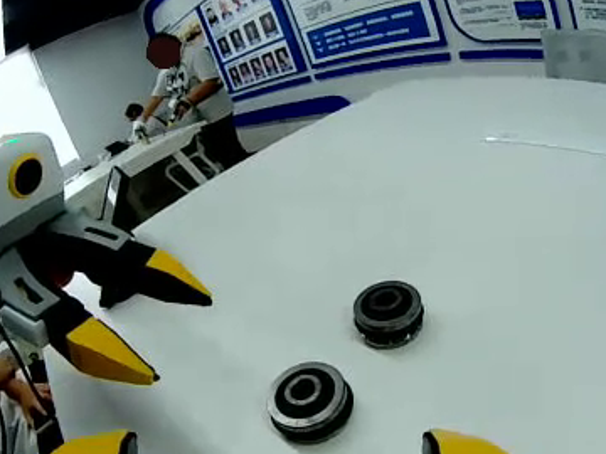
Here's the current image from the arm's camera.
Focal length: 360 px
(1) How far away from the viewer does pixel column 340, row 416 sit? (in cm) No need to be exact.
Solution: approx. 15 centimeters
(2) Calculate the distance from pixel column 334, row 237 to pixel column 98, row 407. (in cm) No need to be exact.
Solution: approx. 25 centimeters
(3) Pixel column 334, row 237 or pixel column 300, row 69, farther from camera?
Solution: pixel column 300, row 69
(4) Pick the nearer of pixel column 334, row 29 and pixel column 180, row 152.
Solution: pixel column 180, row 152
